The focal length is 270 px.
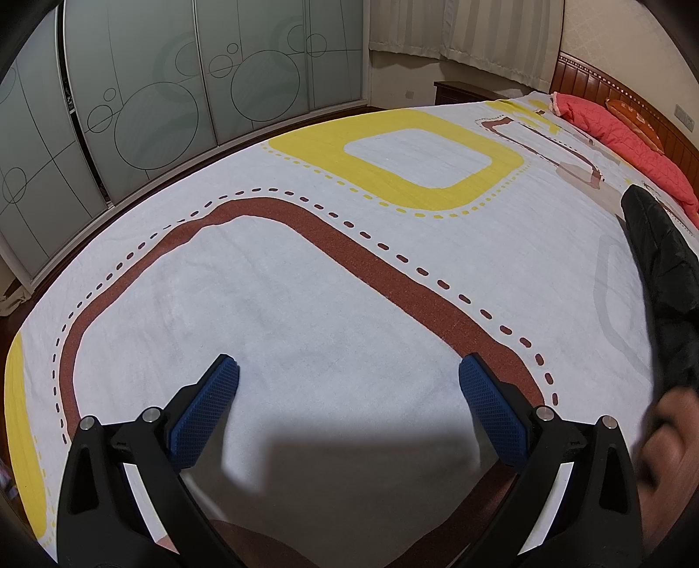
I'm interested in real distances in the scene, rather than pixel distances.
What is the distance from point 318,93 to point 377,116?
68.56 inches

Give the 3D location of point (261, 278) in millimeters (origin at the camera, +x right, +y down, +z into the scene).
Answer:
(-44, -2, 131)

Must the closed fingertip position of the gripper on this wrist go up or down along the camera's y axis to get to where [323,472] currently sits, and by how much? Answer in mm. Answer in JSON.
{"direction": "down", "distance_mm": 33}

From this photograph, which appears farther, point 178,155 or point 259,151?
point 178,155

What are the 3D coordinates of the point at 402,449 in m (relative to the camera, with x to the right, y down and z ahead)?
(0.019, 0.061, 0.083)

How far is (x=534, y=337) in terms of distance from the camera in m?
0.110

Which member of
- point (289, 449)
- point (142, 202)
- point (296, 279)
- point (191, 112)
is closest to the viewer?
point (289, 449)

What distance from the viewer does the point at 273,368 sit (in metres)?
0.103

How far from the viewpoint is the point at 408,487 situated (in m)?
0.074

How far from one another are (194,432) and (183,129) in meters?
1.629

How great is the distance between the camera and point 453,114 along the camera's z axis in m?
0.358

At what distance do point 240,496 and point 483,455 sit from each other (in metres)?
0.093

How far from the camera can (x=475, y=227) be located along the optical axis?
6.28 inches

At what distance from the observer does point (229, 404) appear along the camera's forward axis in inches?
3.60

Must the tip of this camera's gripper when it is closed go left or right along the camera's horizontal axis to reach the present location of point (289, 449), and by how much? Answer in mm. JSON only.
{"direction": "left", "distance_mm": 22}

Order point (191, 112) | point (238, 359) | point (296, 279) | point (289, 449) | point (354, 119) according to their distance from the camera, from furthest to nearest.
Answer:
point (191, 112) → point (354, 119) → point (296, 279) → point (238, 359) → point (289, 449)

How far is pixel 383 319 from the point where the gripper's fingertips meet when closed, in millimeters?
27

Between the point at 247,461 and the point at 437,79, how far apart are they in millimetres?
2102

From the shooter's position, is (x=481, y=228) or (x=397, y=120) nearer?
(x=481, y=228)

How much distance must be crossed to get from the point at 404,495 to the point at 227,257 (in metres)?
0.143

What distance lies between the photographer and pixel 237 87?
1.165 meters

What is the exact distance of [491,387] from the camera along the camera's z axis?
7.7 cm

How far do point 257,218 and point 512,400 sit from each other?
164 mm

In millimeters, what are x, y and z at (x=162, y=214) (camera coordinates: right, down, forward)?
(-148, -55, 171)

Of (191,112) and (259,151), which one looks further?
(191,112)

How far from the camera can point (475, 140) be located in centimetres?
27.6

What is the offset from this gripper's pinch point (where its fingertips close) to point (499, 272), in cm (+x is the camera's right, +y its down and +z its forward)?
(8.6, -4.1, 0.5)
